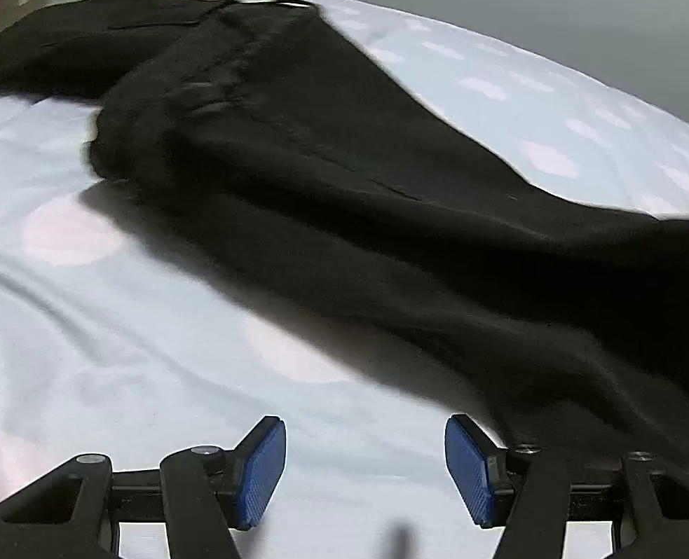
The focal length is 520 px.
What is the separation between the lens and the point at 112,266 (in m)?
0.247

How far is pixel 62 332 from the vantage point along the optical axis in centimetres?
20.9

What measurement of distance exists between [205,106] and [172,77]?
0.054m

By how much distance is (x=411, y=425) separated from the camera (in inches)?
8.42

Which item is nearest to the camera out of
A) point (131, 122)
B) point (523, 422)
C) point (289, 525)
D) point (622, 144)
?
point (289, 525)

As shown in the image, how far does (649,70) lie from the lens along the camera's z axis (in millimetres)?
1522

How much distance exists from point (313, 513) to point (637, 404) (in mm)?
160

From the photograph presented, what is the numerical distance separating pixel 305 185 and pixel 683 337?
199 mm

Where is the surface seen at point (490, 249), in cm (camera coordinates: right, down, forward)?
(6.3, -1.3, 22.1)

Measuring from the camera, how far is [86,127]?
347 mm

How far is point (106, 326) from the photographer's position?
0.713ft

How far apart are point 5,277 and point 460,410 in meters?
0.228

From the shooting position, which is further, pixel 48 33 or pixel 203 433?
pixel 48 33

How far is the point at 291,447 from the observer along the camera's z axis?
0.639 ft

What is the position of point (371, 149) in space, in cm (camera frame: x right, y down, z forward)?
(1.5, -7.4, 29.1)

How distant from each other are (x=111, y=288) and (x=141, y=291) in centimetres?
1.5

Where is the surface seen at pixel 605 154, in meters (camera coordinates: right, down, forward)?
(0.311, -0.153, 0.560)

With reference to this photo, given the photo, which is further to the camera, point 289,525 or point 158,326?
point 158,326

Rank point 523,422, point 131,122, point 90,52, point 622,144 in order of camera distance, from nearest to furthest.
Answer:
point 523,422 → point 131,122 → point 90,52 → point 622,144

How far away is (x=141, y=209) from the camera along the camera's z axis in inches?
11.19

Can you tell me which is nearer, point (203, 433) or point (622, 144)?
point (203, 433)

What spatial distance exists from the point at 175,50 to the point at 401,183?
155mm

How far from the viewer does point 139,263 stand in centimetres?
25.2
